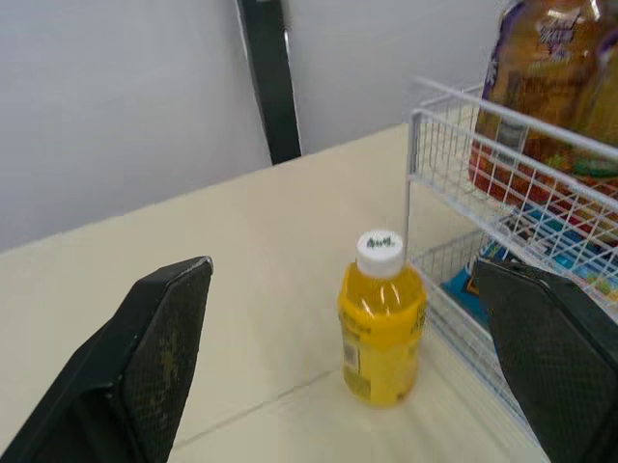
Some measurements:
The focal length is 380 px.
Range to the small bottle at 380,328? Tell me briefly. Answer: Maybe 24.2 centimetres.
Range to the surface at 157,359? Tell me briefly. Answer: Maybe 6.7 centimetres.
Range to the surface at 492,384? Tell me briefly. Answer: Maybe 31.8 centimetres.
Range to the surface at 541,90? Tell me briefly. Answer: Maybe 20.2 centimetres.
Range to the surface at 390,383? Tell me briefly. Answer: Maybe 28.7 centimetres.
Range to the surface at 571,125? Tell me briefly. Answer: Maybe 21.1 centimetres.
